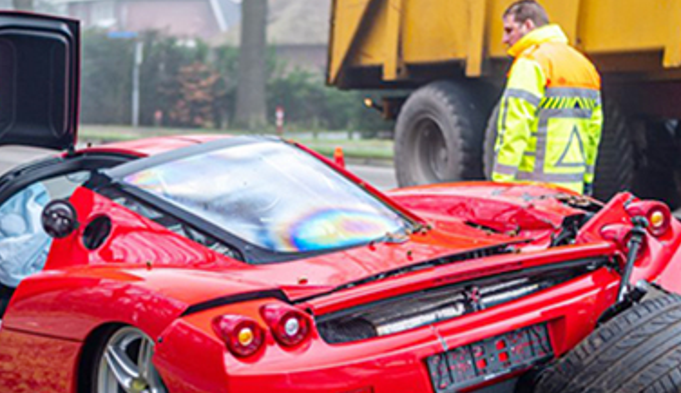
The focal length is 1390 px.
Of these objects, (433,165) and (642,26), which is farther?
(433,165)

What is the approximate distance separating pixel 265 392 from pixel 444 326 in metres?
0.60

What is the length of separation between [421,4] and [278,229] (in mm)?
8867

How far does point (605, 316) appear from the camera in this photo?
447 cm

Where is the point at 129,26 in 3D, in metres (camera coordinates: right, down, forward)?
(-11.12, -8.98, 73.16)

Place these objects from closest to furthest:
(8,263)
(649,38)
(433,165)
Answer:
1. (8,263)
2. (649,38)
3. (433,165)

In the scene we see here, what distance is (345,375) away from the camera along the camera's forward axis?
3927mm

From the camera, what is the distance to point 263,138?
5.38 metres

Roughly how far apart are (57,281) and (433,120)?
8766mm

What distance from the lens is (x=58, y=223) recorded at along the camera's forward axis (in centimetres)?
494

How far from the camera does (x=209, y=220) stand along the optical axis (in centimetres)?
474

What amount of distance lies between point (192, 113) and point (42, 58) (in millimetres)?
30757

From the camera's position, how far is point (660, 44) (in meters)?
10.6

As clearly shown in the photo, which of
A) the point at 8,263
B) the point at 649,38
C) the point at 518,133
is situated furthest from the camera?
the point at 649,38

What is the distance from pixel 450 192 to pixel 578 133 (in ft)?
5.87

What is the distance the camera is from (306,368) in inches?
153

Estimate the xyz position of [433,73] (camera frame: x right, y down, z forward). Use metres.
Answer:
(0.91, -1.20, 13.62)

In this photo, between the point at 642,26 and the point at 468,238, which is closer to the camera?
the point at 468,238

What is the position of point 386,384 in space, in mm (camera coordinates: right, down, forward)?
(131, 537, 3971)

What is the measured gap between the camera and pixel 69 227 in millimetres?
4934

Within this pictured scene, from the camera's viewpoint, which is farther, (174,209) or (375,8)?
(375,8)

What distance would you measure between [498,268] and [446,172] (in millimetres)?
8657

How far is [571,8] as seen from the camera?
37.2 feet
